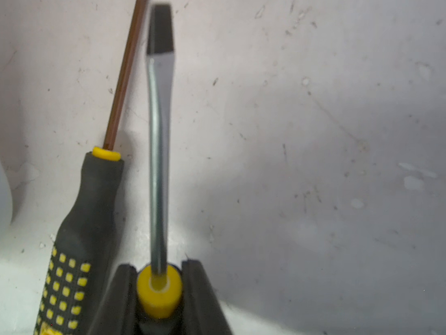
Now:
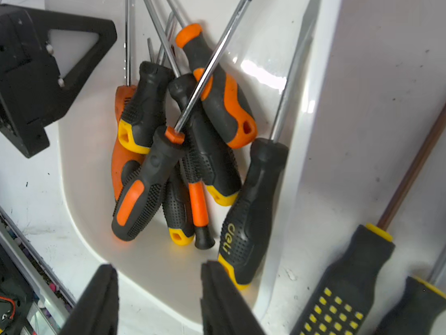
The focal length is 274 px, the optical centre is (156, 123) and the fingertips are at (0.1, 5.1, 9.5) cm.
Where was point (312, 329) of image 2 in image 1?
[44, 306]
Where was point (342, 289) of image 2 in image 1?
[65, 241]
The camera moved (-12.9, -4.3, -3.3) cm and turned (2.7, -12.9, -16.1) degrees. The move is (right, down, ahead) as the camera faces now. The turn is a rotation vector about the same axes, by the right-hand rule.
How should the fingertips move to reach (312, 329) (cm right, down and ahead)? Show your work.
In image 1: (44, 306)
Lens distortion: small
Corrected for the turn = (44, 306) rotated by (-2.7, 12.9, 16.1) degrees = (64, 281)
Disparity in x = 64 - 312 = -248 px
Pixels from centre = 64 - 156 = -92 px
Depth = (focal length * move right - pixels from centre * move ahead) / disparity = (274 * (-12.9) - (-92) * (-3.3)) / (-248) = (-3534.6 - 303.6) / (-248) = -3838.2 / (-248) = 15.5 cm
Right of the camera: about 8.9 cm
Down from the camera: about 10.9 cm
Offset = (right, down, depth) - fingertips = (8.9, 10.9, 15.5) - (0.1, 5.1, 9.5) = (8.8, 5.8, 6.0) cm
Would closing now pinch that exact spot? no
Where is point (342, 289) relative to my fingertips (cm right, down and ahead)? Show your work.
In image 1: (65, 241)
Lens distortion: small
Corrected for the turn = (65, 241) rotated by (-2.7, 12.9, 16.1) degrees = (99, 228)
Disparity in x = 99 - 342 = -243 px
Pixels from centre = 99 - 156 = -57 px
Depth = (focal length * move right - pixels from centre * move ahead) / disparity = (274 * (-12.9) - (-57) * (-3.3)) / (-243) = (-3534.6 - 188.1) / (-243) = -3722.7 / (-243) = 15.3 cm
Right of the camera: about 10.4 cm
Down from the camera: about 8.7 cm
Offset = (right, down, depth) - fingertips = (10.4, 8.7, 15.3) - (0.1, 5.1, 9.5) = (10.3, 3.6, 5.8) cm
Would closing now pinch that exact spot? no
